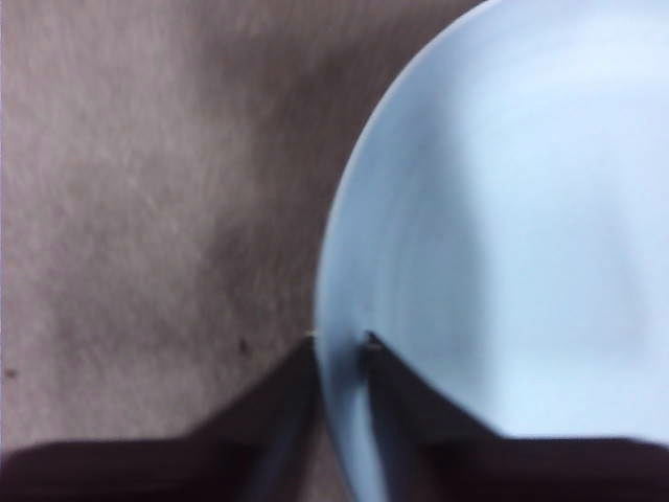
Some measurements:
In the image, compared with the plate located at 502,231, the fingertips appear lower.
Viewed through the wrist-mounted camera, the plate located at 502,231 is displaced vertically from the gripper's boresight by 25 millimeters up.
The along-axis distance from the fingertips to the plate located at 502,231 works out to 27 millimeters.
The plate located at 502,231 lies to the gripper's right.
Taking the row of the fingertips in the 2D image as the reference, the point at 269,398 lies below it.
